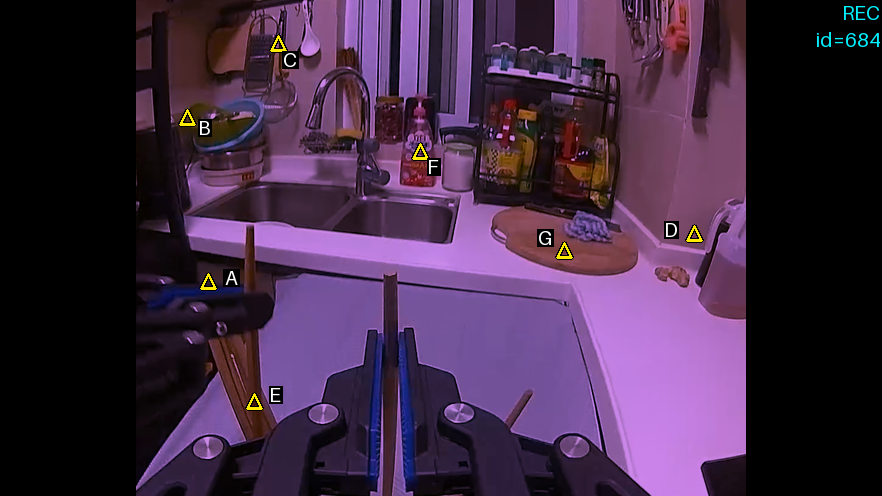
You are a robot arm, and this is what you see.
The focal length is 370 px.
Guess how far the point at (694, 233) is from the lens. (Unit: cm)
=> 67.8 centimetres
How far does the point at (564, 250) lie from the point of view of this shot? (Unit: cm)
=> 73.3 centimetres
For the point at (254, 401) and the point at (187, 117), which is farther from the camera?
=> The point at (187, 117)
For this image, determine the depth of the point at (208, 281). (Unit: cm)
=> 74.2 centimetres
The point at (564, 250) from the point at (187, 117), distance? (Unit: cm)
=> 114.6 centimetres
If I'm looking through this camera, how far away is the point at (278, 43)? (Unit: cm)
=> 103.4 centimetres
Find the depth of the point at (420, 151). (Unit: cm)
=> 108.3 centimetres
